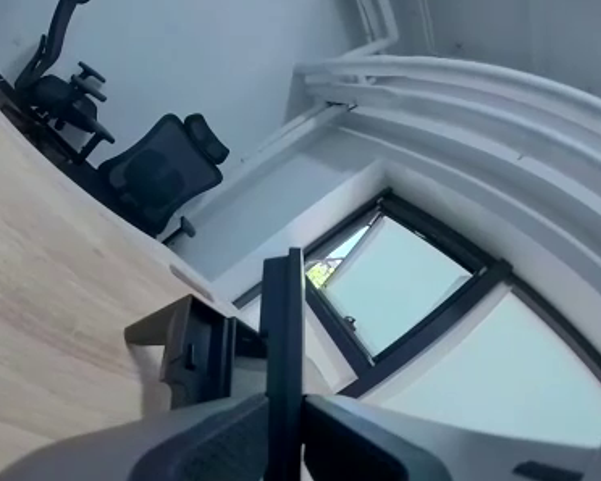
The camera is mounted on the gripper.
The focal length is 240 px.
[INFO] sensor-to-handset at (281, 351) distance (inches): 4.0
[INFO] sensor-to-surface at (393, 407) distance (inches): 35.7
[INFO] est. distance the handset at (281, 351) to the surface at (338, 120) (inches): 87.5
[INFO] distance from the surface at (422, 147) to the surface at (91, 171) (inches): 71.4
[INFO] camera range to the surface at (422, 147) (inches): 56.1
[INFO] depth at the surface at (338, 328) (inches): 47.1
